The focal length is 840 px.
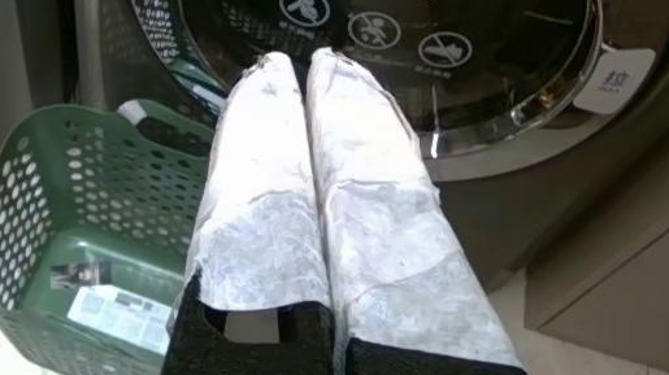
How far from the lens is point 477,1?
784 millimetres

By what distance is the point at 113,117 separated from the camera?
989 mm

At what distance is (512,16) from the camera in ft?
2.608

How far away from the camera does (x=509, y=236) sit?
3.709ft

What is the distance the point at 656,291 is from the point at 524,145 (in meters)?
0.331

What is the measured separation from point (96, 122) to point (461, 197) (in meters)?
0.450

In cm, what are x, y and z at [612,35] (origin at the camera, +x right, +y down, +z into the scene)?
(24.6, -13.8, 78.2)

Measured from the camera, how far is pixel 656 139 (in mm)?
936

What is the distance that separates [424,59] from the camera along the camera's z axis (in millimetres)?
864

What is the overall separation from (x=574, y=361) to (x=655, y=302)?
7.67 inches

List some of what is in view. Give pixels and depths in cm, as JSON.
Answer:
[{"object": "basket", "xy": [73, 227], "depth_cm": 117.5}]

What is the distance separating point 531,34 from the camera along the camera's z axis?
2.662 feet

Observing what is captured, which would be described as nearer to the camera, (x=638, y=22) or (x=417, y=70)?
(x=638, y=22)

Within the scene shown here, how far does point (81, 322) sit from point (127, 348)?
0.657 feet

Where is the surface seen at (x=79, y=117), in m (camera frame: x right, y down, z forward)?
(-0.310, -0.085, 0.994)

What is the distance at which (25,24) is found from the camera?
3.209 feet
